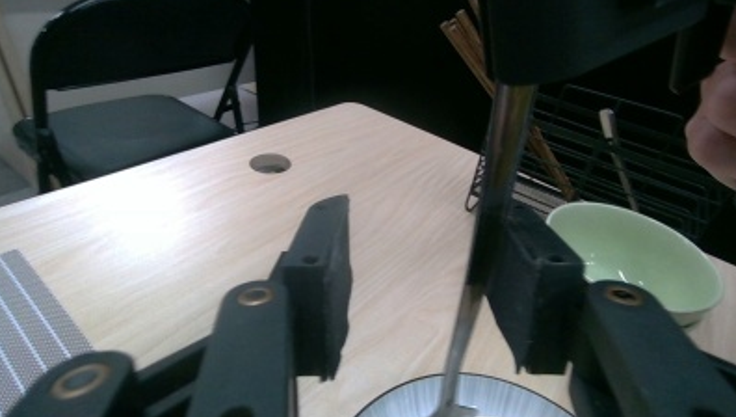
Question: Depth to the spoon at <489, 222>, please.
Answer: Roughly 0.087 meters.

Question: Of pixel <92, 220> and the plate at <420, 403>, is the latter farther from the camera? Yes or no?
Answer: No.

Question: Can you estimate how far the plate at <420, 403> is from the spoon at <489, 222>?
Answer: Roughly 0.186 meters.

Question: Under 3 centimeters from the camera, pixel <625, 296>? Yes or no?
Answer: No.

